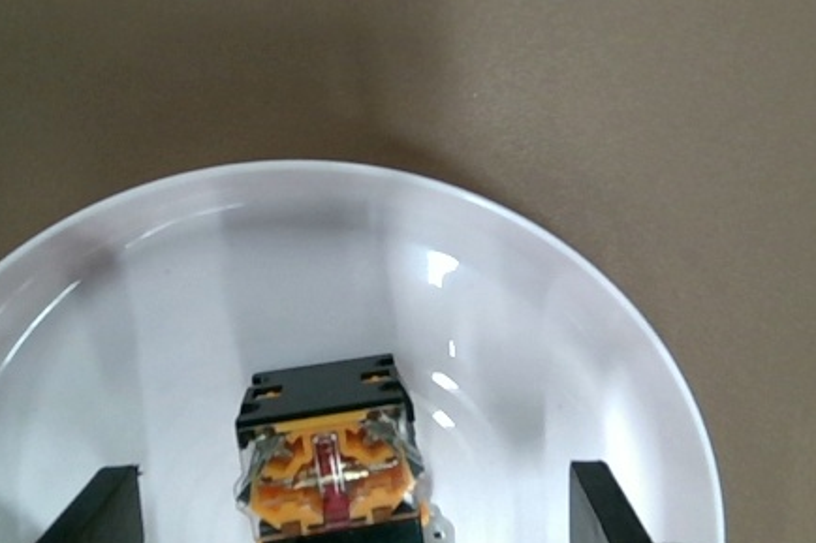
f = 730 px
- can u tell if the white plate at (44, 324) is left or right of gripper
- Left.
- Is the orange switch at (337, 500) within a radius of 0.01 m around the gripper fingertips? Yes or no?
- No.
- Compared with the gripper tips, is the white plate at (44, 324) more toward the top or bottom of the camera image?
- Top.
